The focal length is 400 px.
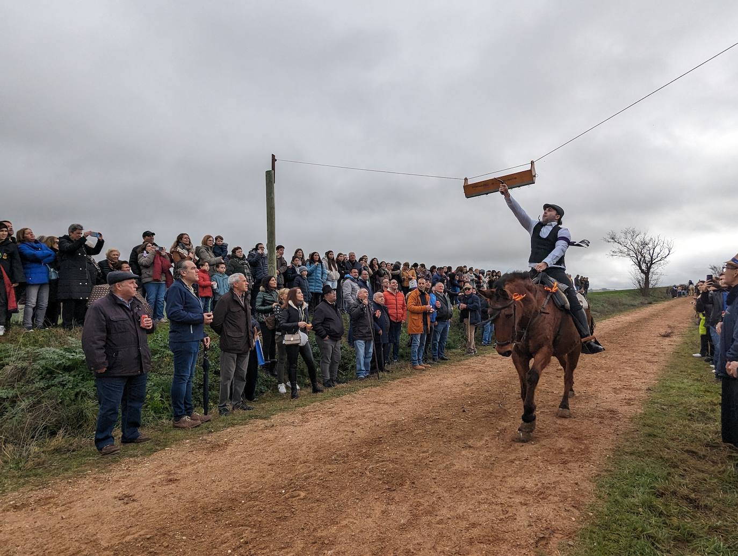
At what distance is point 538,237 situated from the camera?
6777 mm

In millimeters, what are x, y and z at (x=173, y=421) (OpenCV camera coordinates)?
(-3322, 2442, 6762)

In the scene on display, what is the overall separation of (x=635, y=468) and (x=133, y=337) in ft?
21.7

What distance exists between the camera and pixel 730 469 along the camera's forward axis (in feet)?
14.7

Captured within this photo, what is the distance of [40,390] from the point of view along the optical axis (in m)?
6.61

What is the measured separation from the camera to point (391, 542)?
3.29 m

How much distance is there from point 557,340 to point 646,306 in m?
46.8

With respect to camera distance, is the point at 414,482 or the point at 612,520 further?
the point at 414,482

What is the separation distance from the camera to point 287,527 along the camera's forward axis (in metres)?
3.51

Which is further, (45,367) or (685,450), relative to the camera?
(45,367)

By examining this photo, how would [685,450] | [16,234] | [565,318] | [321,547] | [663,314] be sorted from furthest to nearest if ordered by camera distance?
[663,314] → [16,234] → [565,318] → [685,450] → [321,547]

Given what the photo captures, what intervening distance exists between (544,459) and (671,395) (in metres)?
4.79

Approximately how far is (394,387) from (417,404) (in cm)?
183

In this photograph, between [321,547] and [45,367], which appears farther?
[45,367]

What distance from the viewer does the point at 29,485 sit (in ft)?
14.7

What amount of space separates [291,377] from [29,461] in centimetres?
445

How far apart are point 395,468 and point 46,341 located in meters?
7.49

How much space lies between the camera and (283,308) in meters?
8.98

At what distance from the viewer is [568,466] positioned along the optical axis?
4602 mm

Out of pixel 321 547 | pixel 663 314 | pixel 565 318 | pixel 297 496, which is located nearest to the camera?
pixel 321 547

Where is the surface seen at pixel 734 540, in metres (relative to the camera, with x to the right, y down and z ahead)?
(2.97, 2.13, 3.24)

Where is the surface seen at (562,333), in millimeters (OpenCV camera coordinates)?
(3094, 892, 6367)

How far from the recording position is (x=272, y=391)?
918 centimetres
